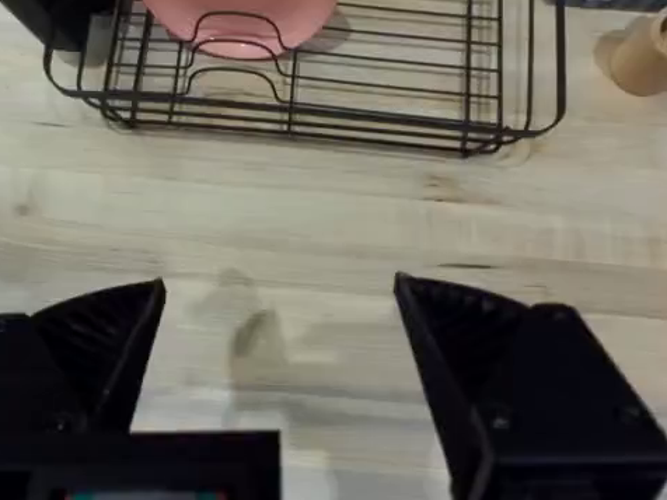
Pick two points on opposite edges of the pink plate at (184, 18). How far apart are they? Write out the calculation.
True size ≈ 14.1 cm
Opposite edges: (166, 27), (321, 27)
Size in pixels = 321 − 166 = 155 px
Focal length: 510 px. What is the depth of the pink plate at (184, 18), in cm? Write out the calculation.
Depth = focal length × true size / size in pixels = 510 × 14.1 / 155 = 46.4 cm
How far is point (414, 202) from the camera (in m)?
0.471
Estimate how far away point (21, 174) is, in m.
0.475
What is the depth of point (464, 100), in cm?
49.0
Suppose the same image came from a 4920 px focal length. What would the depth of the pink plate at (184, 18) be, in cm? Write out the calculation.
Depth = focal length × true size / size in pixels = 4920 × 14.1 / 155 = 447.6 cm
